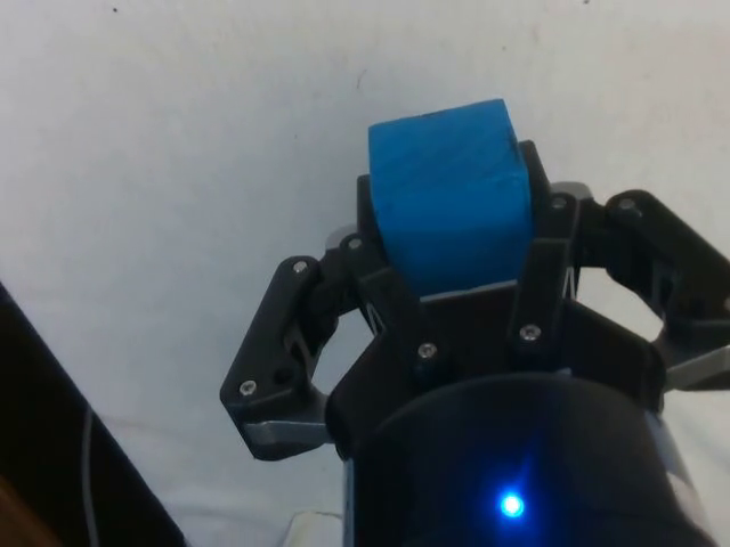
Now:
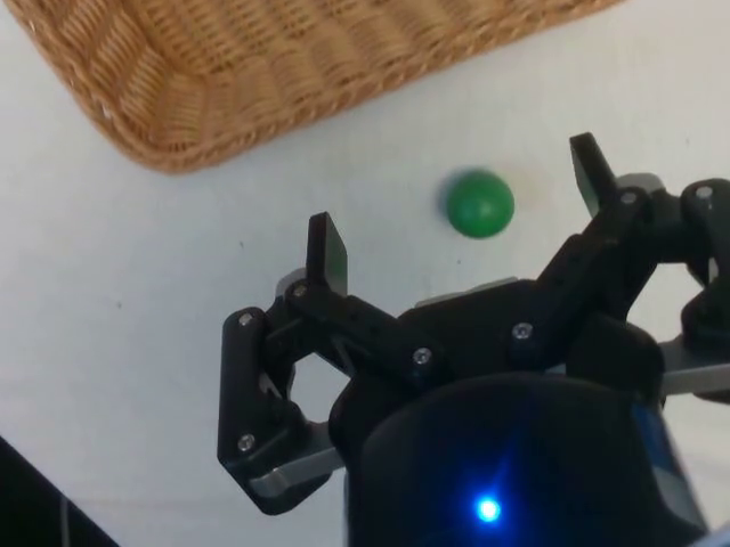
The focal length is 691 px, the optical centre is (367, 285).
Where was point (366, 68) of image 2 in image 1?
out of view
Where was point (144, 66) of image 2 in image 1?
out of view
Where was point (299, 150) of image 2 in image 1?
out of view
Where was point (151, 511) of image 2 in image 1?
[121, 339]
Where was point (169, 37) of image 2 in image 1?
out of view
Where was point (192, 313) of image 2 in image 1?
[210, 38]
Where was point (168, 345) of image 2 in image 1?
[171, 87]
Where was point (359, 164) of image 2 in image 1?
out of view
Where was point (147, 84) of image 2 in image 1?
out of view
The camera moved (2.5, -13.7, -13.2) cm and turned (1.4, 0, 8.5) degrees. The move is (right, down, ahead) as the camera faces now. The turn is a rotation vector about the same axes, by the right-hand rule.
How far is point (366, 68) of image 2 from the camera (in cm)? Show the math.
Match in image 1: out of view, so can't triangulate
Depth ≈ 35.1 cm
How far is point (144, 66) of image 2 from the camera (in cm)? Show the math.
Match in image 1: out of view, so can't triangulate
Depth ≈ 38.1 cm
